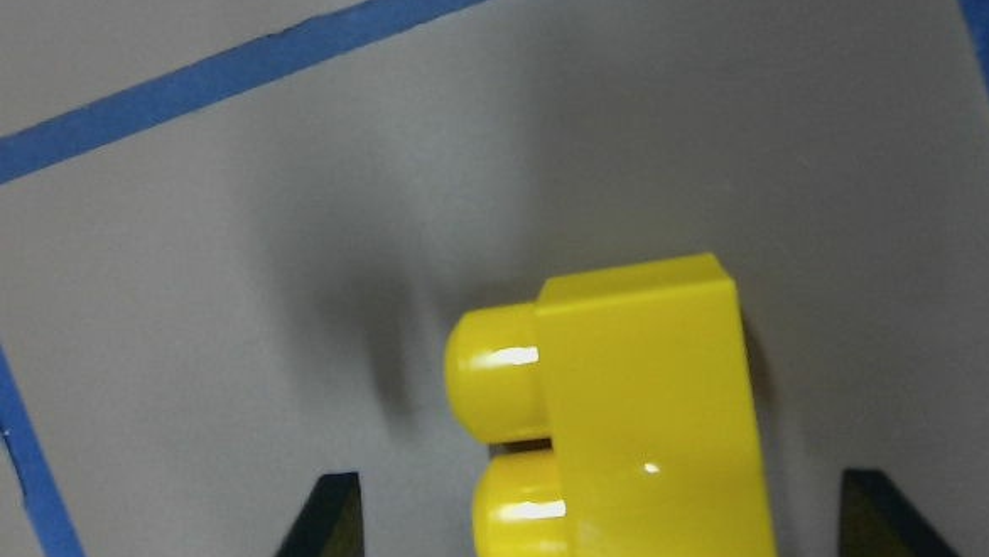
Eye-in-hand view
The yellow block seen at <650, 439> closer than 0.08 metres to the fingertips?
Yes
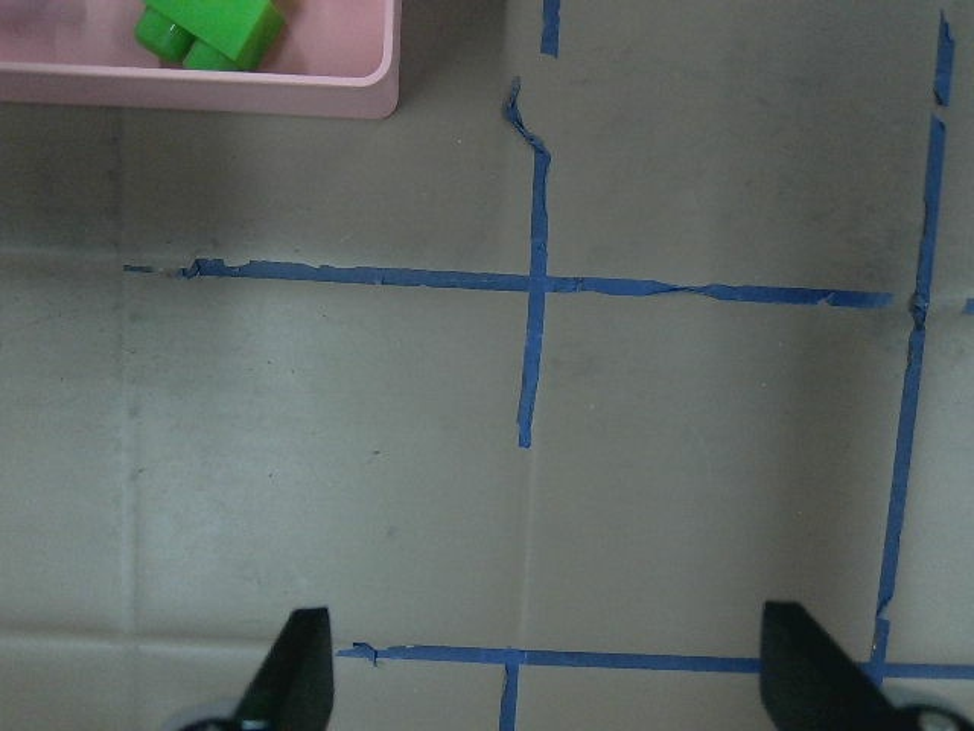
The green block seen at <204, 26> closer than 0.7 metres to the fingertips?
Yes
